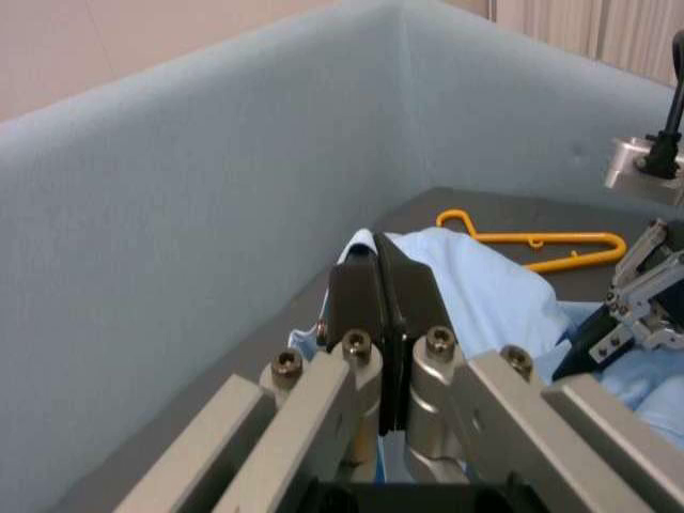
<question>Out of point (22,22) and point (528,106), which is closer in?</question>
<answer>Point (22,22) is nearer.</answer>
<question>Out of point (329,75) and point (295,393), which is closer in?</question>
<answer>Point (295,393) is nearer.</answer>
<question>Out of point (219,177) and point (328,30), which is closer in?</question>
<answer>Point (219,177) is nearer.</answer>
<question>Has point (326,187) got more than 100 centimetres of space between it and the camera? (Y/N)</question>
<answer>N</answer>
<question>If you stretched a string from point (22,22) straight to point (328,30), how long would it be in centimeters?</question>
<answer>Around 48.1 centimetres, point to point.</answer>
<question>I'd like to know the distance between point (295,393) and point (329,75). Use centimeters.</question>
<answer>The distance is about 68.7 centimetres.</answer>
